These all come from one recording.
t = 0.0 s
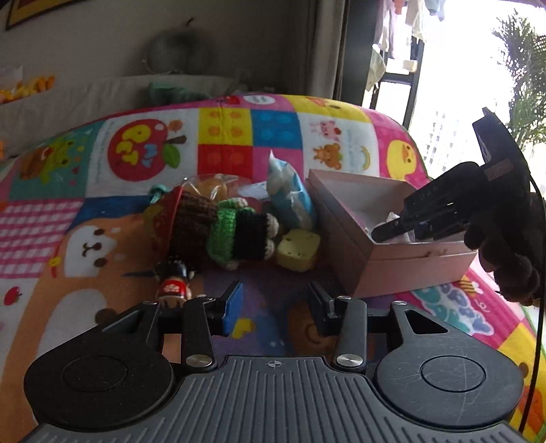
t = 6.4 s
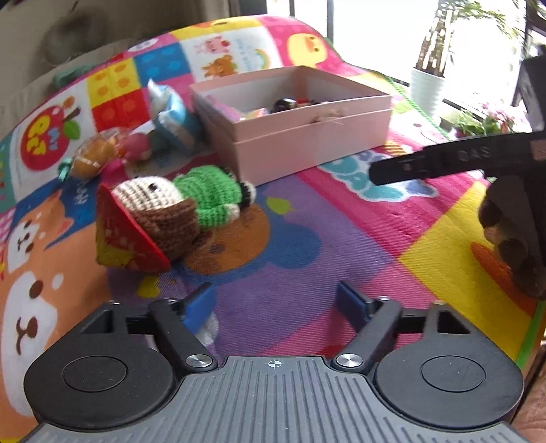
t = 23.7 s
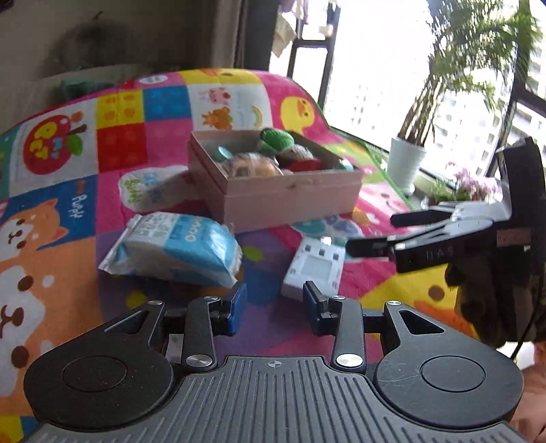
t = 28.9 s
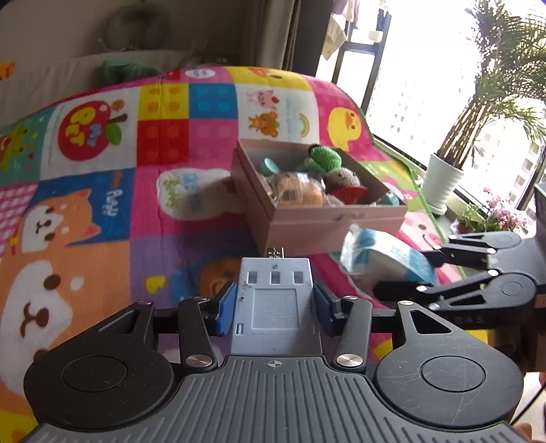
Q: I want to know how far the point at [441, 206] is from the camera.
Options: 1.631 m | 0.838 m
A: 1.631 m
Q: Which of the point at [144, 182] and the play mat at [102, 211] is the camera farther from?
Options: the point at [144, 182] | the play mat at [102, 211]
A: the point at [144, 182]
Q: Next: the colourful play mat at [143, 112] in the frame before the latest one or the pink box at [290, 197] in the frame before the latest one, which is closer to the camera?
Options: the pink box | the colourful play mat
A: the pink box
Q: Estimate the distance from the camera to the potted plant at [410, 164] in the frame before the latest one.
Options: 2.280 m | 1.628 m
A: 1.628 m
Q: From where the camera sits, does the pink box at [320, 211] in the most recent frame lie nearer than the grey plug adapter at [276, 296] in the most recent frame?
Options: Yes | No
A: No
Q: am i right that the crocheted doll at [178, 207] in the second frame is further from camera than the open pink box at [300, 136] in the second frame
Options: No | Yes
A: No
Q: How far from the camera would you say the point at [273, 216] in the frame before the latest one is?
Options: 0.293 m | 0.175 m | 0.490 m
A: 0.293 m
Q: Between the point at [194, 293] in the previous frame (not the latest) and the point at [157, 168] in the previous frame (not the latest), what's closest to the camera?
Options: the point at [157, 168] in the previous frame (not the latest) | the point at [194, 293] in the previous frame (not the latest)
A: the point at [194, 293] in the previous frame (not the latest)
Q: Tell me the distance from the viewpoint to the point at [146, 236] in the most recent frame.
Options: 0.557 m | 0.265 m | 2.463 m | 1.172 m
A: 0.265 m
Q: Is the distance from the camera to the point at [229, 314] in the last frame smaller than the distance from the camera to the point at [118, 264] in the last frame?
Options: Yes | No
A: Yes
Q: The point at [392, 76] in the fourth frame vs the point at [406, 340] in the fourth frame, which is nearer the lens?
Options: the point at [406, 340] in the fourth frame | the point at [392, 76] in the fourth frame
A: the point at [406, 340] in the fourth frame
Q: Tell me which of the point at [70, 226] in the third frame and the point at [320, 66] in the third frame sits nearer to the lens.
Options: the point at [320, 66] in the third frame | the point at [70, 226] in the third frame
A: the point at [70, 226] in the third frame
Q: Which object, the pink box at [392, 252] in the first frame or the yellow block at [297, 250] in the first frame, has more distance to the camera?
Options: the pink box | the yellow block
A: the yellow block
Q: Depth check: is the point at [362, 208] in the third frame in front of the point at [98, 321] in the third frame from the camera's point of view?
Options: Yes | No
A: No
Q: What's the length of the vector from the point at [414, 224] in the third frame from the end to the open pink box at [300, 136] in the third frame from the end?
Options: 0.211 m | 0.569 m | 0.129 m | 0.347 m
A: 0.129 m
